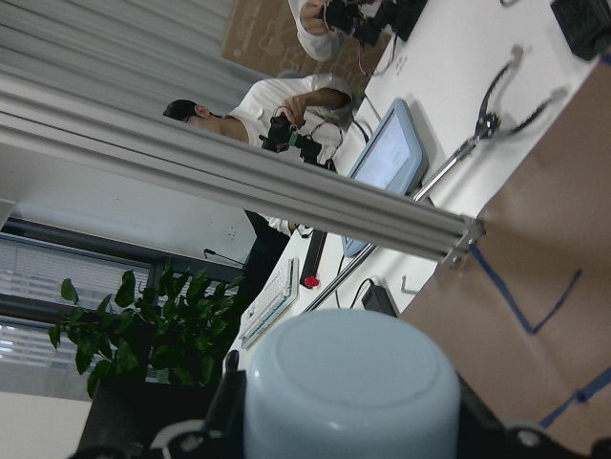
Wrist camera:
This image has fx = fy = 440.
Please estimate how far the surface at x=437, y=273 lies from the surface at x=118, y=74. [cm] Answer: The surface at x=437, y=273 and the surface at x=118, y=74 are 299.6 cm apart.
The surface at x=211, y=414 — depth? [cm] Answer: The camera's distance to the surface at x=211, y=414 comes out to 12.3 cm.
Say the depth of the surface at x=537, y=232. [cm] Answer: The surface at x=537, y=232 lies at roughly 47.3 cm from the camera.
How far into the scene is the surface at x=437, y=273, counting from the camera? [cm] Answer: The picture puts the surface at x=437, y=273 at a depth of 59.7 cm.
Report the depth value at the surface at x=589, y=295. [cm] Answer: The surface at x=589, y=295 has a depth from the camera of 40.5 cm.
What's the distance from my viewpoint to the surface at x=118, y=74? [cm] Answer: The surface at x=118, y=74 lies at roughly 297.1 cm from the camera.
how far apart the surface at x=251, y=60 and the surface at x=589, y=295
[cm] Answer: The vector from the surface at x=251, y=60 to the surface at x=589, y=295 has a length of 253.9 cm.
